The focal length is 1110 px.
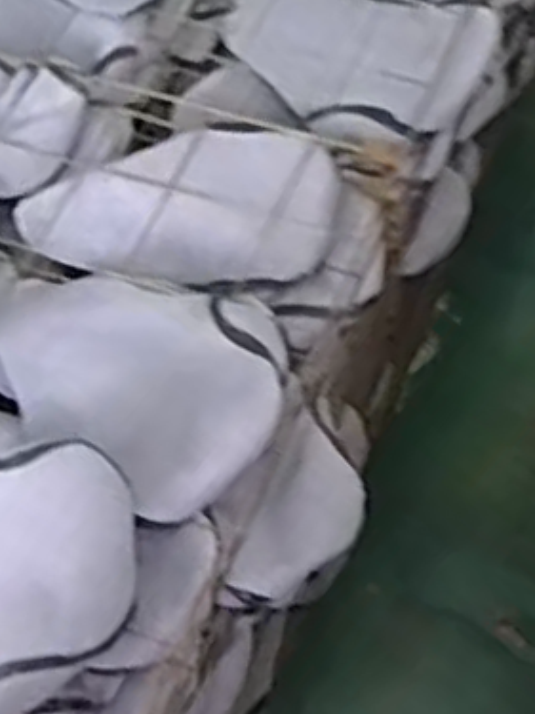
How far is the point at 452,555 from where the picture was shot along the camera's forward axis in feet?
4.447

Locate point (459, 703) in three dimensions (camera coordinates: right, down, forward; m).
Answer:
(0.230, 0.416, 1.292)

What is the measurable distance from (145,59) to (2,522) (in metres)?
0.559

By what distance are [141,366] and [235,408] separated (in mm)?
111

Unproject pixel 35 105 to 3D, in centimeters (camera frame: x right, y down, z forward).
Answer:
(-22.9, -24.7, 116.1)

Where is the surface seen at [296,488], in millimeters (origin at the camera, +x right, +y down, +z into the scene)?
(25, 116, 974)

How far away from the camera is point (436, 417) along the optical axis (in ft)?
4.797

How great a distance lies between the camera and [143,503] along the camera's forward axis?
869mm

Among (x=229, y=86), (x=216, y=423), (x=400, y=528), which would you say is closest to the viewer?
(x=216, y=423)

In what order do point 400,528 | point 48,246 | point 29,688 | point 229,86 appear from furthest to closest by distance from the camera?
point 400,528, point 229,86, point 48,246, point 29,688

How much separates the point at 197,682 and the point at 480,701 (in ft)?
1.634

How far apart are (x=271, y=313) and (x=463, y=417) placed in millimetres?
523

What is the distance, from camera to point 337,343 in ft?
3.531

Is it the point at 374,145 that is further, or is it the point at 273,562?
the point at 374,145

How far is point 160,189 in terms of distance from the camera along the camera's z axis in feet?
3.588

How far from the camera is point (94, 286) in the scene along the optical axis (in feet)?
3.470

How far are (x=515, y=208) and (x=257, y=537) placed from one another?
953 millimetres

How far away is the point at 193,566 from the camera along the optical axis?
0.883 meters

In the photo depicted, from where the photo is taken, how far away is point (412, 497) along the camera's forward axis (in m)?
1.402

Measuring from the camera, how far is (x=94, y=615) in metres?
0.814

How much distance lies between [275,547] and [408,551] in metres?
0.447

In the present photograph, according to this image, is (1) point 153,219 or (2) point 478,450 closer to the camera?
(1) point 153,219

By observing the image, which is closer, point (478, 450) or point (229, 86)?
point (229, 86)
